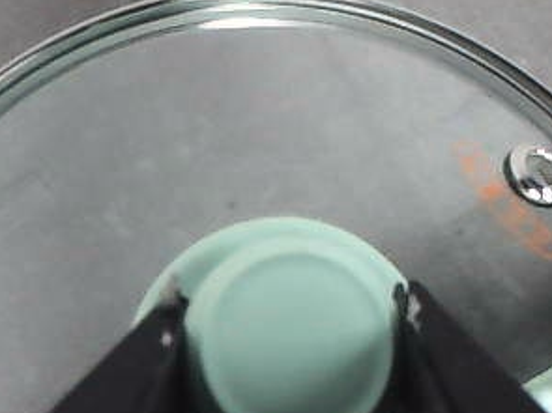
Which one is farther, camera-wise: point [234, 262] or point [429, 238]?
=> point [429, 238]
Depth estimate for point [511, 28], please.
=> 42.5 cm
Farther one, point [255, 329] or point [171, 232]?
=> point [171, 232]
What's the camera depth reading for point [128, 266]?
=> 38.1 cm
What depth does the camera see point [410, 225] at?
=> 38.9 cm
